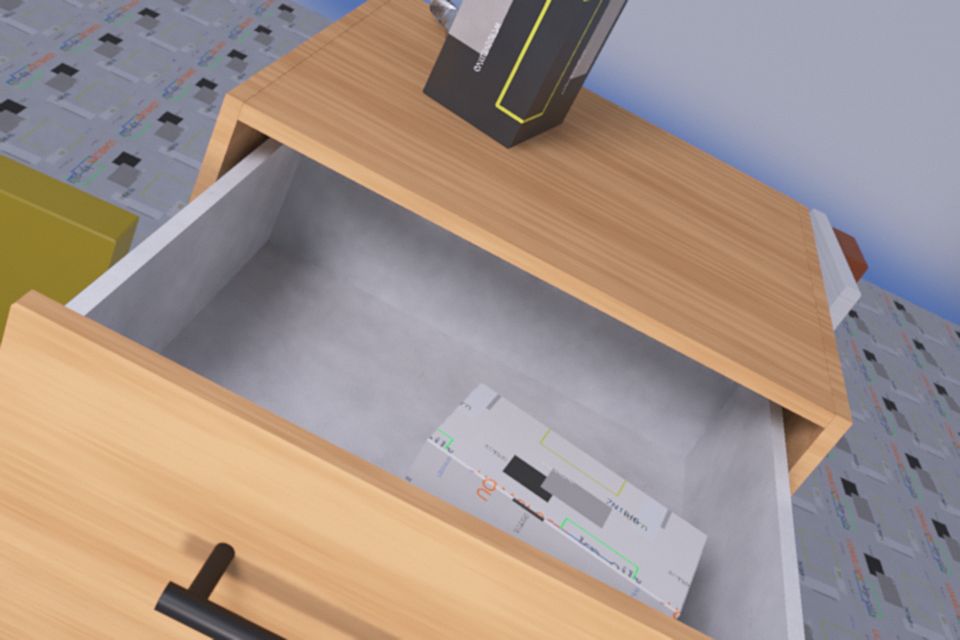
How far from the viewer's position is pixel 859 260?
7.882 feet

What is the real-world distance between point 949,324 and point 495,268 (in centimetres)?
542.1

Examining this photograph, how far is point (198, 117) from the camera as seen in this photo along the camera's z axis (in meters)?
3.663

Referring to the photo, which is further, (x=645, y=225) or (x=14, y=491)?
(x=645, y=225)

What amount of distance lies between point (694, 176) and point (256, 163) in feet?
1.063

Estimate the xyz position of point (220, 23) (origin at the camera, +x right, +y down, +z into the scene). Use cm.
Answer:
(-110.8, -126.6, 439.9)

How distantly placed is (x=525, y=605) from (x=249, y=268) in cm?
33.7

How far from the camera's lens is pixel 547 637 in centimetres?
36.5

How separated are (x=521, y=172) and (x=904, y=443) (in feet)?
12.815

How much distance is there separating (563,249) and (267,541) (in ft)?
0.767

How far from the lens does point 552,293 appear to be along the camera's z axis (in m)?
0.637

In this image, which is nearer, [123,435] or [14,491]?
[123,435]

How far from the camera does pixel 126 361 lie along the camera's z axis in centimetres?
34.6

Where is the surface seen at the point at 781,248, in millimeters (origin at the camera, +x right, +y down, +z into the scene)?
(199, -47, 681)

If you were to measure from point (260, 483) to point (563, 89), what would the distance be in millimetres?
362

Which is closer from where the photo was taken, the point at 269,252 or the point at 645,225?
the point at 645,225

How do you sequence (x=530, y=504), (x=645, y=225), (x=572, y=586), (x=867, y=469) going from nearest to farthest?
(x=572, y=586), (x=530, y=504), (x=645, y=225), (x=867, y=469)

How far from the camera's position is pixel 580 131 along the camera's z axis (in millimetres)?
690

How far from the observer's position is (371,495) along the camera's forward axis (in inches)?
13.80

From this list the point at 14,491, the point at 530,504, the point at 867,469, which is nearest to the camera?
the point at 14,491

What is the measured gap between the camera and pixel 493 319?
2.146 feet

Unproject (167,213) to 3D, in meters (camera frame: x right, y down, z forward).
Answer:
(-0.943, -0.321, 3.109)

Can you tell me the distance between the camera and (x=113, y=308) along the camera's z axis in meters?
0.418
